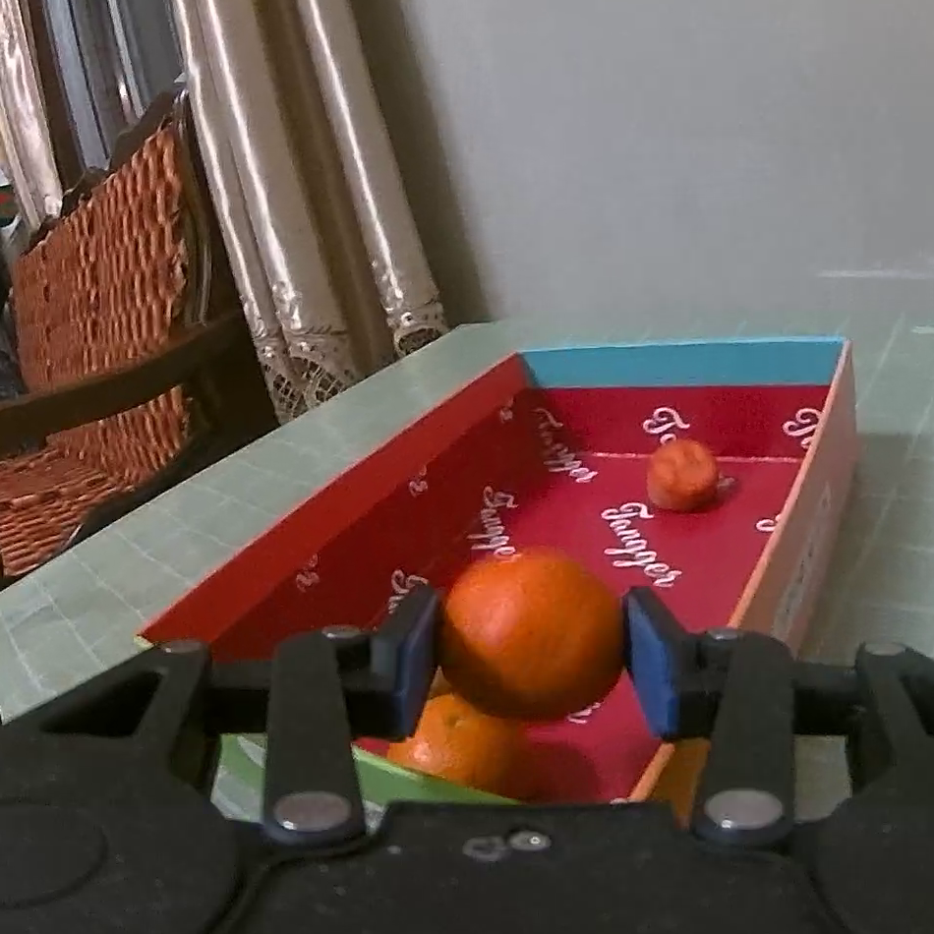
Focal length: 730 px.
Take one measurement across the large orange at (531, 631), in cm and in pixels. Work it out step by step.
True size ≈ 3.0 cm
Edge pixels: (525, 719), (538, 549)
Apparent size = √((538 − 525)² + (719 − 549)²) = 170 px
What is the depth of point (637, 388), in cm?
33.3
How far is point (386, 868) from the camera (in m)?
0.050
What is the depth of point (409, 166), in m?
0.745
